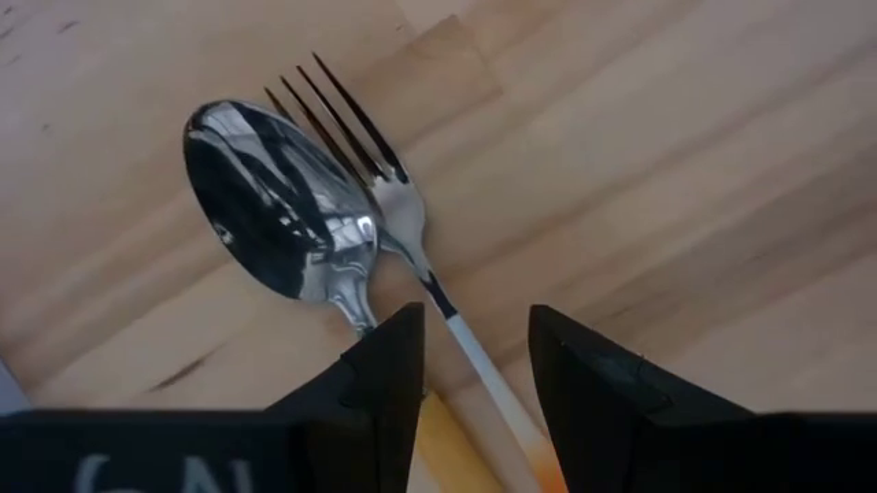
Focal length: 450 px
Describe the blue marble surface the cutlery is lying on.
It isn't blue marble; it's light brown wood.
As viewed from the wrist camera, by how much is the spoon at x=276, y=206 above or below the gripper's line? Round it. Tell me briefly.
Nudge it 1 inch up.
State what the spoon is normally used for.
It is normally used for scooping, stirring and eating food.
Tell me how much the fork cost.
Can't tell its price from the photo.
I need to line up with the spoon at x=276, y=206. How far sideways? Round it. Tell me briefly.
Estimate: 2 inches to the left.
